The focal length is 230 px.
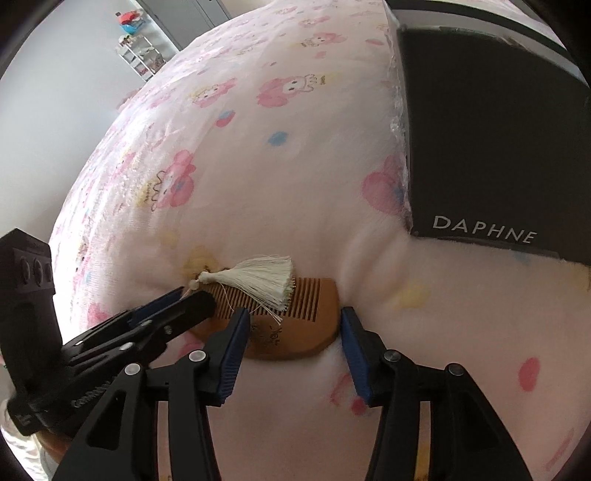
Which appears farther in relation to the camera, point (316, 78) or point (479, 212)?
point (316, 78)

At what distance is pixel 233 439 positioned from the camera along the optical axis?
0.095m

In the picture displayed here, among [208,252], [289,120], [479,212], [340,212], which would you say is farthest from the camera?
[289,120]

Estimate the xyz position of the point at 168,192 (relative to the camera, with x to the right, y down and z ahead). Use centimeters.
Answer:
(-12.6, -6.2, 20.3)

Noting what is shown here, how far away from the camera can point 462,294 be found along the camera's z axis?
91 millimetres

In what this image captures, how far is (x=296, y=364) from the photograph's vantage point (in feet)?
0.342

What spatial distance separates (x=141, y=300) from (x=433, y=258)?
0.682ft

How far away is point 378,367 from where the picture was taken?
0.071 meters

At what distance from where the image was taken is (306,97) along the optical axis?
18.7 centimetres

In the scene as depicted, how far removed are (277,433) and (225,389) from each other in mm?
53

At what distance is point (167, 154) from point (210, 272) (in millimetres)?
201

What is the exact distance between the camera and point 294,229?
13.5 cm

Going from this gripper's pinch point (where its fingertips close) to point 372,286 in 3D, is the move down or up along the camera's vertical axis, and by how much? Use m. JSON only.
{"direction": "up", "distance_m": 0.020}

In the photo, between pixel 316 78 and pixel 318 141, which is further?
pixel 316 78

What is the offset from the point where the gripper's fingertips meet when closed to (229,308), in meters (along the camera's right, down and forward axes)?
(-0.039, -0.004, 0.001)

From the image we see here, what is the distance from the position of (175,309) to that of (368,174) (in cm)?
14.4

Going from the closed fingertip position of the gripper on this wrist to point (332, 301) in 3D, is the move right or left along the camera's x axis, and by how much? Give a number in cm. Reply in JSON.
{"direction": "right", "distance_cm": 1.9}

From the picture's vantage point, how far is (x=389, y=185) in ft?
0.414

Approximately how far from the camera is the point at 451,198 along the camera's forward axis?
86 millimetres

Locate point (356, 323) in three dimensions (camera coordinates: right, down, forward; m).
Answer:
(0.029, 0.032, 0.096)

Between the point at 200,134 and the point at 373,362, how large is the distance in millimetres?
280

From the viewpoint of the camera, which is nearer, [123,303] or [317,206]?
[317,206]

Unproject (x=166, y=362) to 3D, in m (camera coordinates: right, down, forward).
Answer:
(-0.086, 0.075, 0.126)

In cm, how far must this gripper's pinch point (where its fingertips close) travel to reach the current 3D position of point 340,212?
6.6

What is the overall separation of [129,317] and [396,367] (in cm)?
17.8

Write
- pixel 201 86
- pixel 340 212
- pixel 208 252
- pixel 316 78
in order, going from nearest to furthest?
pixel 340 212, pixel 208 252, pixel 316 78, pixel 201 86

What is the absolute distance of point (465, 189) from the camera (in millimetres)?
77
